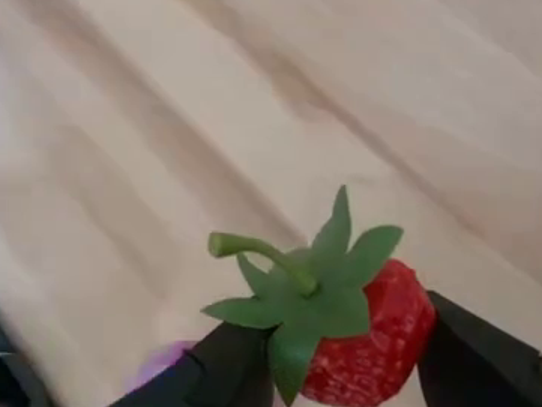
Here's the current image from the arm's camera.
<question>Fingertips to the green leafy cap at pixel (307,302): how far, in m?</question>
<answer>0.024</answer>
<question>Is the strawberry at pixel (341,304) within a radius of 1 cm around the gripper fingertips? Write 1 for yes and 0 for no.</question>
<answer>0</answer>
